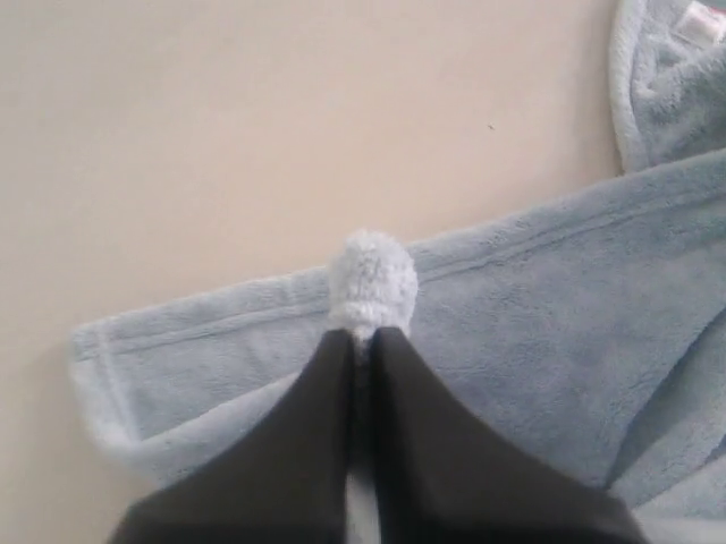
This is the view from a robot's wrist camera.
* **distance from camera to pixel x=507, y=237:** 0.330 meters
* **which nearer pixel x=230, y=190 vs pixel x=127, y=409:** pixel x=127, y=409
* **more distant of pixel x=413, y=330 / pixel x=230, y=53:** pixel x=230, y=53
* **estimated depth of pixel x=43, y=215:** 0.319 meters
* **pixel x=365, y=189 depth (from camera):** 0.336 meters
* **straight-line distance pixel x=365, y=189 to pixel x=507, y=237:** 0.089 meters
